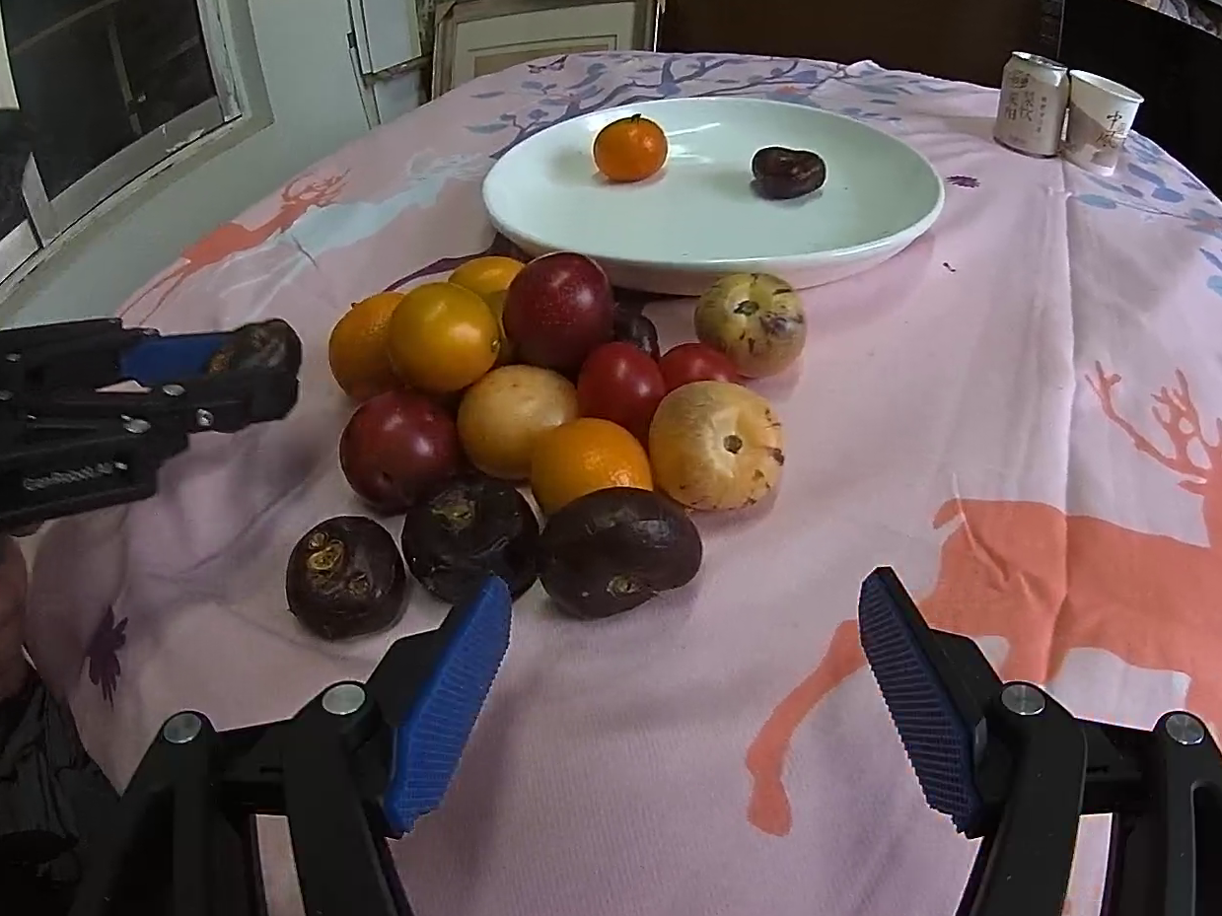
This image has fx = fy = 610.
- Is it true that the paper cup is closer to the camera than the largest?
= no
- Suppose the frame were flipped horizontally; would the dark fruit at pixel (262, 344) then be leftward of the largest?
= no
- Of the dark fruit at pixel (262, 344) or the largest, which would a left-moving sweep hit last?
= the dark fruit
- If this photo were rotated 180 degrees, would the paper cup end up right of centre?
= no
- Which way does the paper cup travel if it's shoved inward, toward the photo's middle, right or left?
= left
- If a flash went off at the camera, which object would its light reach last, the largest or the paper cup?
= the paper cup
